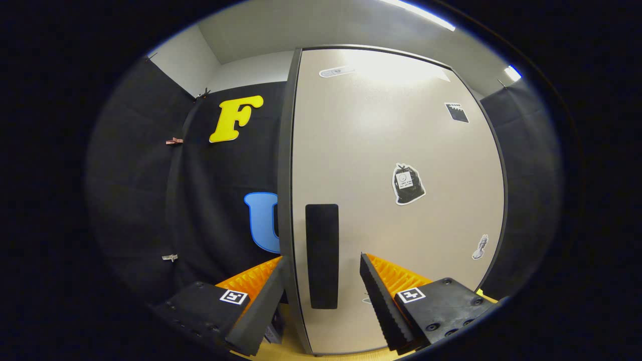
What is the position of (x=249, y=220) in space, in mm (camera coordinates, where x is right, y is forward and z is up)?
(-319, 633, -178)

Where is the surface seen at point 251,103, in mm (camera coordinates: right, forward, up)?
(-392, 716, 509)

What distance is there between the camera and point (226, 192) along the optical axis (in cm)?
64.1

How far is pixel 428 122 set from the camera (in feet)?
0.587

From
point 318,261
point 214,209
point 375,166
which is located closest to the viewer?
point 318,261

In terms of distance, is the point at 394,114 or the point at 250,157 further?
the point at 250,157

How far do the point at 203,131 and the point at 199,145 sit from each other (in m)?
0.099

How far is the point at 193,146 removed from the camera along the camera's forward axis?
2.151 ft

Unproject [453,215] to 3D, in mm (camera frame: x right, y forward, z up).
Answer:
(181, 163, -48)

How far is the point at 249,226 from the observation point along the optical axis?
63.0 cm

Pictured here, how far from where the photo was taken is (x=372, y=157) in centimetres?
18.1

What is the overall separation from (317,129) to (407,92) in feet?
0.535

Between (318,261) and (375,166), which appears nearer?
(318,261)

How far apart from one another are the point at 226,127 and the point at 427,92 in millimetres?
864

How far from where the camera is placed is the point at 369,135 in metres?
0.185

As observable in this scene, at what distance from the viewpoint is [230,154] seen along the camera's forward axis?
669mm

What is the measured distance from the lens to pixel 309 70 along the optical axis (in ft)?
0.686

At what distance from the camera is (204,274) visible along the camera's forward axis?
56.9 cm

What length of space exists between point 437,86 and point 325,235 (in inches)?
13.37

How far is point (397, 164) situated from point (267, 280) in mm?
189

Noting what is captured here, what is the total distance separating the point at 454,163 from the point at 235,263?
0.875 metres

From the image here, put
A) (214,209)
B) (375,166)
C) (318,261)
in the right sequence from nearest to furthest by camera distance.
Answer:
(318,261) < (375,166) < (214,209)

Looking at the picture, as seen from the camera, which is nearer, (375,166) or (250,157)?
(375,166)
